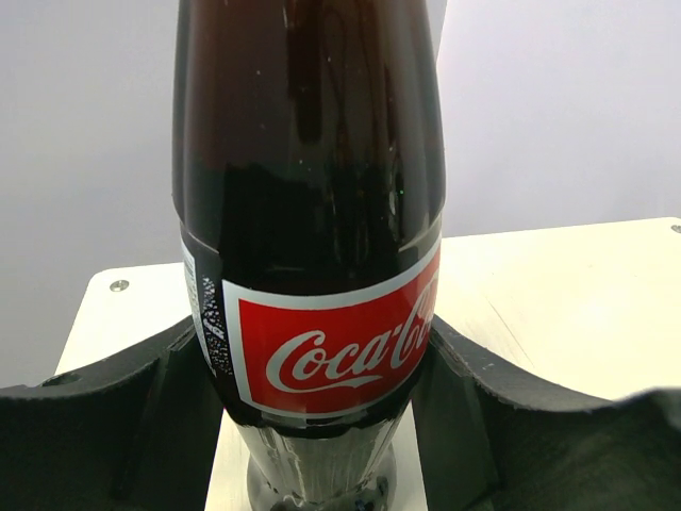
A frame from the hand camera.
Between the surface at 197,411 and the surface at 103,23, the distance is 380 mm.
The surface at 158,441 has a depth from the camera of 83 mm.
The photo places the surface at 197,411 at a depth of 106 mm.
Of the surface at 259,472 and the surface at 326,475, the lower depth value goes to the surface at 326,475.
The photo places the surface at 56,274 at a depth of 500 mm.
Between the surface at 283,350 and the surface at 103,23, the more distant from the lens is the surface at 103,23.
